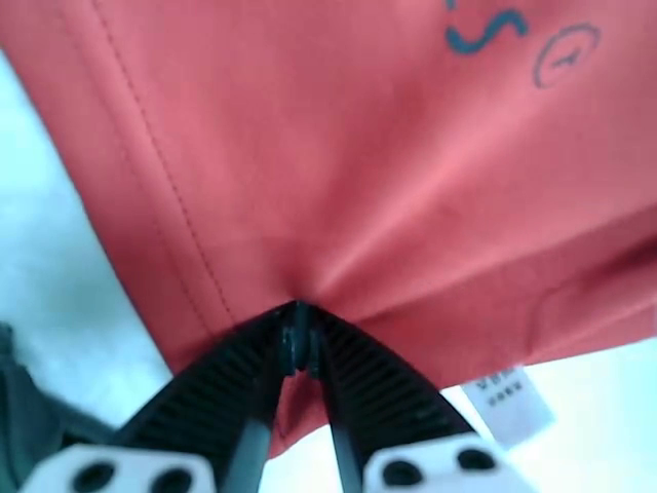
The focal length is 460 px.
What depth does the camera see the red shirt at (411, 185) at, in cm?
11.7 centimeters
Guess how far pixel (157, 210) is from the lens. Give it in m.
0.106 meters
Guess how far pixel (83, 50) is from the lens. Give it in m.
0.088 meters
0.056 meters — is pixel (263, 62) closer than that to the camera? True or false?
false
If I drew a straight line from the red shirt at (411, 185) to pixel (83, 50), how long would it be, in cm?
7.6 centimeters
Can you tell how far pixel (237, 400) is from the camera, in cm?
9.1 centimeters
